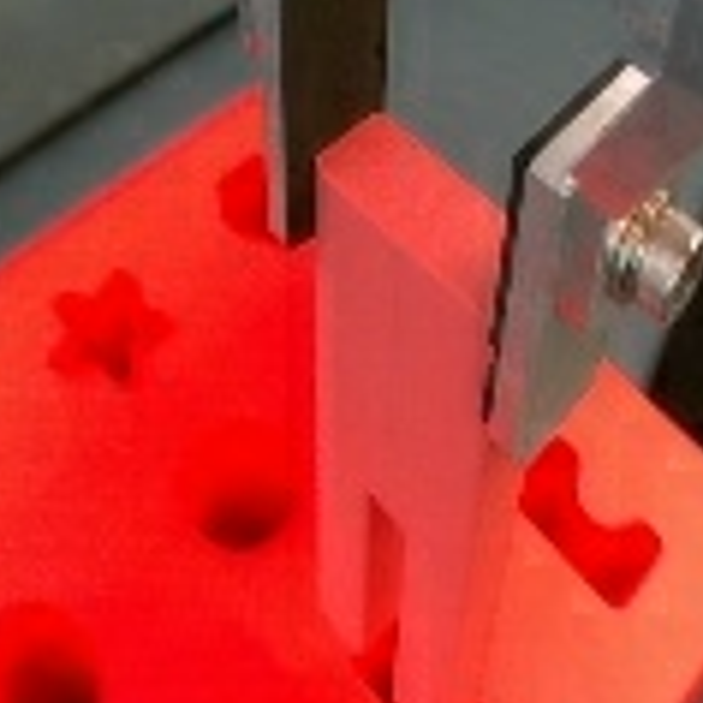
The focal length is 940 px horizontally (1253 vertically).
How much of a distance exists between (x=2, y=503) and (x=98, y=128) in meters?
0.191

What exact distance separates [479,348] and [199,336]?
0.602ft

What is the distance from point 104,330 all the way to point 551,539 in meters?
0.157

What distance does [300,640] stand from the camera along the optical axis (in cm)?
24.9

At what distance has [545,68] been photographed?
1.523ft

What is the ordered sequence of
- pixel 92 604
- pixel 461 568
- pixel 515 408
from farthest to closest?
pixel 92 604 > pixel 461 568 > pixel 515 408

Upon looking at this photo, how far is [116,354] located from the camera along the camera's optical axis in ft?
1.047

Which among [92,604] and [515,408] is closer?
[515,408]

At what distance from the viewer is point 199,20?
0.462 m

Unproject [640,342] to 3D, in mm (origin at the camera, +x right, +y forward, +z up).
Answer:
(116, 375, 2)

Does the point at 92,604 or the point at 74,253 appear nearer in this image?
the point at 92,604

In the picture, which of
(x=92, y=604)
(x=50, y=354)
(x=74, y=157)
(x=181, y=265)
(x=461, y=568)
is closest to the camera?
(x=461, y=568)

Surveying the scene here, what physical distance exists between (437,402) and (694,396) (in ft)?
0.758

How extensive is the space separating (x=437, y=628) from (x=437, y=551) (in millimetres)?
19

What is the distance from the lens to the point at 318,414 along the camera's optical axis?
7.02 inches

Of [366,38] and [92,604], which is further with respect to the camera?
[92,604]

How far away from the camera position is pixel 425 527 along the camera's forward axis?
16.6 centimetres

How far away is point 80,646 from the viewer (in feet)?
0.833

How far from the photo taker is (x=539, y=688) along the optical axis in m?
0.244

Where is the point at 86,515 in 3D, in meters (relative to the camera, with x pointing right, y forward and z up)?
(-0.076, 0.267, -0.036)

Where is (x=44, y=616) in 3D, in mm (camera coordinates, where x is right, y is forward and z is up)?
(-85, 254, -55)

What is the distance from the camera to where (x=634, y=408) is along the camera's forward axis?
0.968ft
